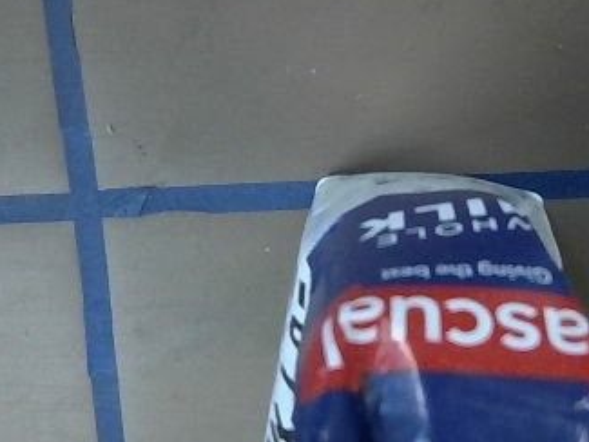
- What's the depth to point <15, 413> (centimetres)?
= 32.3
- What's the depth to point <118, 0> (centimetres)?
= 28.5
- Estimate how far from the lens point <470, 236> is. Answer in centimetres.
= 14.5
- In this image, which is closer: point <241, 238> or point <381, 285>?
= point <381, 285>
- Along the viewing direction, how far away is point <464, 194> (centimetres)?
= 16.9
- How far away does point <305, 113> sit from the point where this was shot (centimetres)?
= 28.7
